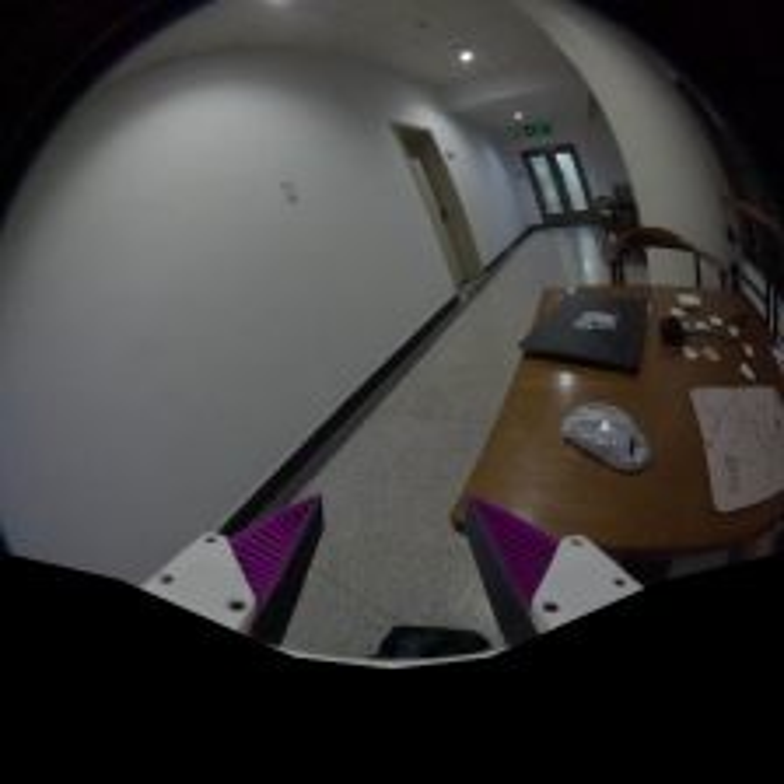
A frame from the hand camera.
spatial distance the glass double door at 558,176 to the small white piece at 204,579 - 766.1 cm.
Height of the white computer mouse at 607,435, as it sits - 2.9 cm.
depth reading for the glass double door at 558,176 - 471.9 cm.
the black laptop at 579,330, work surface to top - 1.9 cm.
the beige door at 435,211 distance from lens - 318.1 cm.
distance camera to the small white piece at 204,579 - 6.7 cm.
